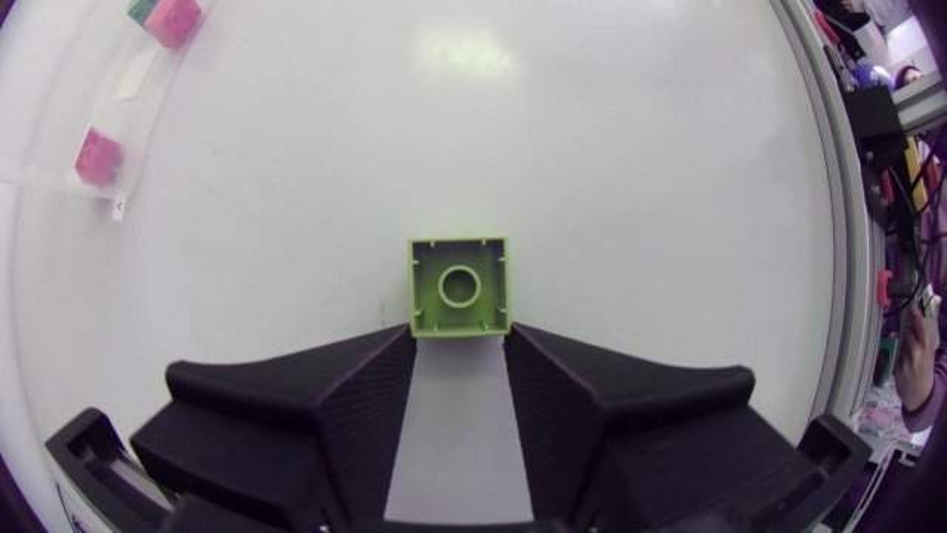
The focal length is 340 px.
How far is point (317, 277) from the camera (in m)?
0.123
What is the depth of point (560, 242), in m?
0.128
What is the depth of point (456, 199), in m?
0.128
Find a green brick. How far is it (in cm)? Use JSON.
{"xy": [460, 289], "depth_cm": 10.8}
